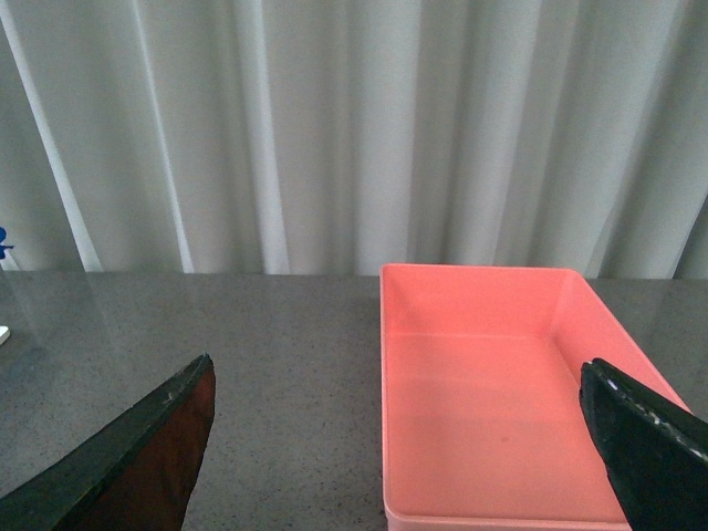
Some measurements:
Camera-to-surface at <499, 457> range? 40.8 centimeters.
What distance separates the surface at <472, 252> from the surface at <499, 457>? 35.4 centimeters.
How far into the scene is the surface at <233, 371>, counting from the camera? 51.7 centimeters.
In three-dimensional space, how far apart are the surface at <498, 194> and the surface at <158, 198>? 51.5 centimeters.
